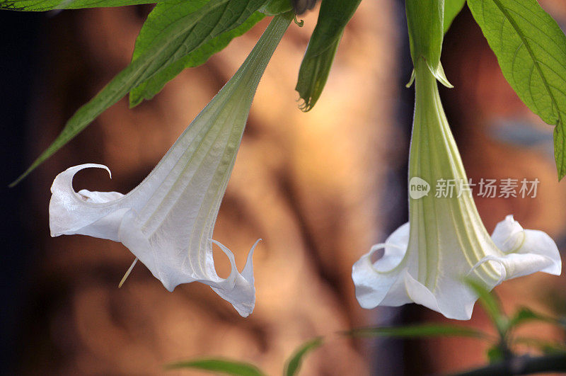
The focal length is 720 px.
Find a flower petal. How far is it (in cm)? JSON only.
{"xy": [381, 271], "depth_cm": 56.6}
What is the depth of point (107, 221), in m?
0.473
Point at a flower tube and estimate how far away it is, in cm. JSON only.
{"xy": [178, 192], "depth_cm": 50.1}
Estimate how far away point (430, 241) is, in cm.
54.8
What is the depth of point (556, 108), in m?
0.494
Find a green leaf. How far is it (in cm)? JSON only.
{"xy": [418, 331], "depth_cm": 41.6}
